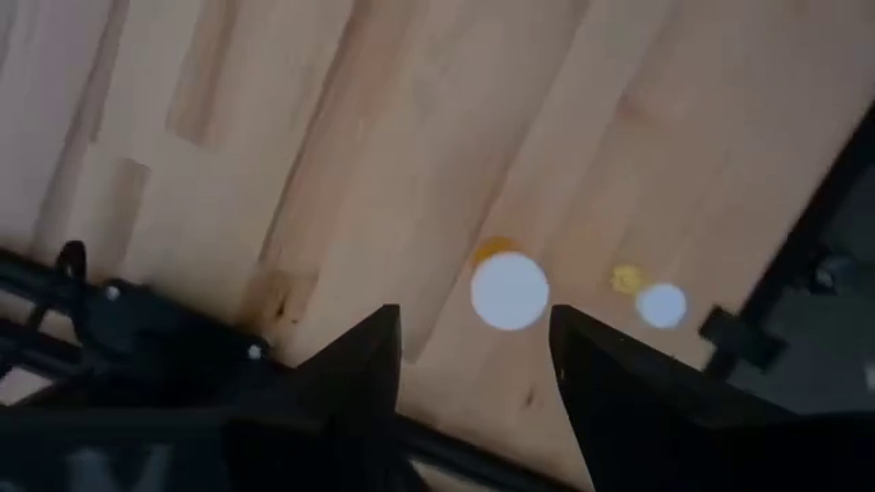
How far to the side of the end effector does the white cap at column 509, row 282 lie?
2.8 cm right
Looking at this frame, how far are the fingertips from the pale round cap at column 661, row 301?
18.8 cm
How far past the fingertips, in the pointing direction, is the white cap at column 509, row 282?
13.4 cm
